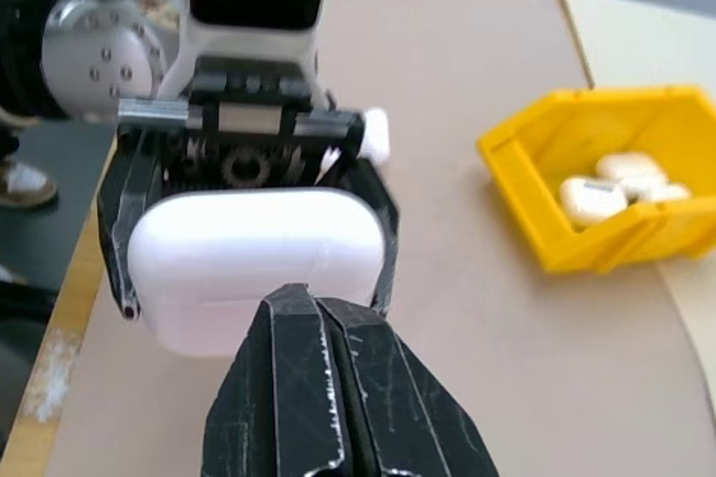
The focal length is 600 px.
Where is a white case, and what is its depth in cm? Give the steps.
Pixel: (207, 252)
Opposite edges: (131, 277), (380, 268)
Size in pixels = √((380 - 131)² + (277 - 268)²) = 249 px
Real size ≈ 5.6 cm
Distance from the camera = focal length · real size / size in pixels = 600 · 5.6 / 249 = 13.5 cm
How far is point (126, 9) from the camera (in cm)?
27.3
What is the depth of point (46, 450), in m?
0.295
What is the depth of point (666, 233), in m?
0.371
